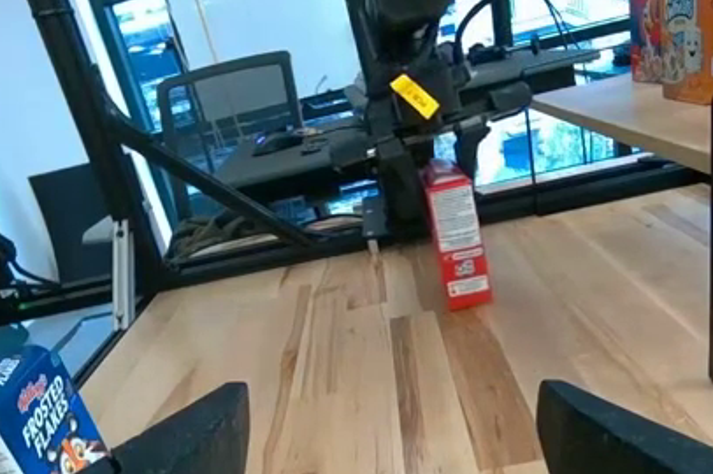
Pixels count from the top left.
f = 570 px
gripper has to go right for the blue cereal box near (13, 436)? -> nope
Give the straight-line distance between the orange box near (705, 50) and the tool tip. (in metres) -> 0.438 metres
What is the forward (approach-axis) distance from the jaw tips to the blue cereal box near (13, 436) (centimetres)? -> 15.8 centimetres
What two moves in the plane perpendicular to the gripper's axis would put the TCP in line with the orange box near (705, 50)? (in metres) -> right by 0.247 metres, up by 0.085 metres
